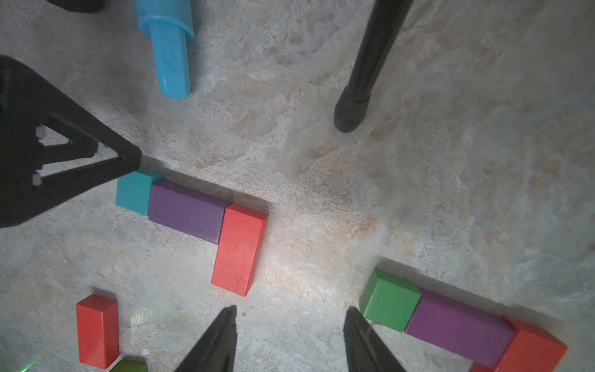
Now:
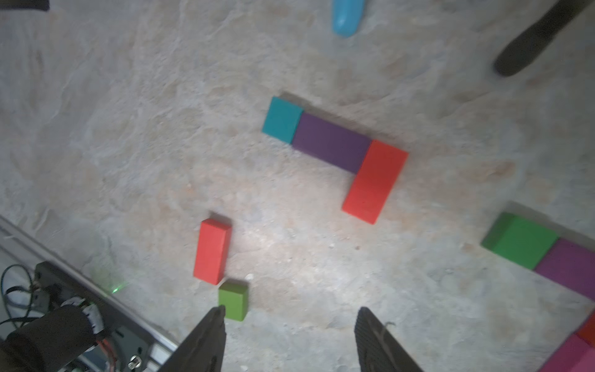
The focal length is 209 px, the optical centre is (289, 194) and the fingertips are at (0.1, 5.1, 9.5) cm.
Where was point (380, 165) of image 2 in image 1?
[240, 232]
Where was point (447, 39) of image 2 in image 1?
[288, 94]
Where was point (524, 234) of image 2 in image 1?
[389, 295]
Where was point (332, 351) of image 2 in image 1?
out of view
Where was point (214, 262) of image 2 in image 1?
[98, 344]
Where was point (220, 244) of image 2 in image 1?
[101, 324]
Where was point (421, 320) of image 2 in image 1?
out of view
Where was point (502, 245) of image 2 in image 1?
[370, 308]
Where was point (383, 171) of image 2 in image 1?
[244, 237]
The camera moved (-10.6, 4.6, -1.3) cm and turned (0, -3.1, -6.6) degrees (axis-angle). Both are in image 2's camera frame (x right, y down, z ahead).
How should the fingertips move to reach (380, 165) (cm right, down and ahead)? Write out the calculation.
In image 1: (240, 232)
Lens distortion: small
Corrected for the turn = (240, 232) rotated by (0, 3.1, 6.6) degrees = (248, 226)
Disparity in x = 248 - 380 = -132 px
Pixels from centre = 248 - 289 = -41 px
Depth = (focal length * move right - pixels from centre * move ahead) / disparity = (209 * (-10.6) - (-41) * (-1.3)) / (-132) = (-2215.4 - 53.3) / (-132) = -2268.7 / (-132) = 17.2 cm
Right of the camera = (x - centre x) * depth / focal length = (380 - 289) * 17.2 / 209 = 7.5 cm
Down from the camera = (y - centre y) * depth / focal length = (165 - 194) * 17.2 / 209 = -2.4 cm
Offset = (right, down, depth) - fingertips = (7.5, -2.4, 17.2) - (0.1, 5.1, 9.5) = (7.4, -7.5, 7.7) cm
Would closing now pinch that exact spot? no
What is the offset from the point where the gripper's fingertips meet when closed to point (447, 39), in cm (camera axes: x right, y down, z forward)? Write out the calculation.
In image 1: (288, 94)
Lens distortion: small
Corrected for the turn = (288, 94) rotated by (0, 3.1, 6.6) degrees = (311, 95)
Disparity in x = 311 - 447 = -136 px
Pixels from centre = 311 - 289 = 22 px
Depth = (focal length * move right - pixels from centre * move ahead) / disparity = (209 * (-10.6) - 22 * (-1.3)) / (-136) = (-2215.4 - (-28.6)) / (-136) = -2186.8 / (-136) = 16.1 cm
Right of the camera: about 12.2 cm
Down from the camera: about -11.2 cm
Offset = (right, down, depth) - fingertips = (12.2, -11.2, 16.1) - (0.1, 5.1, 9.5) = (12.1, -16.3, 6.6) cm
Would closing now pinch that exact spot? no
